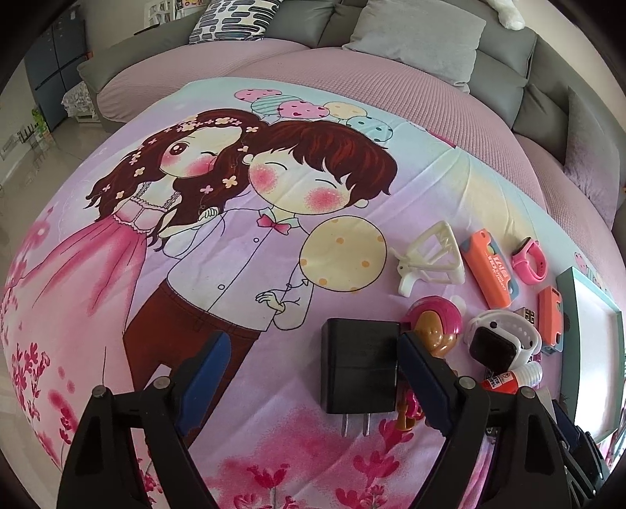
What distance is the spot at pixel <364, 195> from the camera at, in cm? I'd estimate 19.4 centimeters.
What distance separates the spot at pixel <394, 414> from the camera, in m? Around 0.124 meters.
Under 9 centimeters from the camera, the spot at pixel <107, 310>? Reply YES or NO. NO
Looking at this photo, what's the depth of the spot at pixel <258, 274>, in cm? The spot at pixel <258, 274> sits about 16.0 centimeters away.
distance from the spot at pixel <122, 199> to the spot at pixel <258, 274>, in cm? The distance is about 16.5 centimeters.
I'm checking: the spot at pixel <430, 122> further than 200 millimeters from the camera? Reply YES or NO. YES
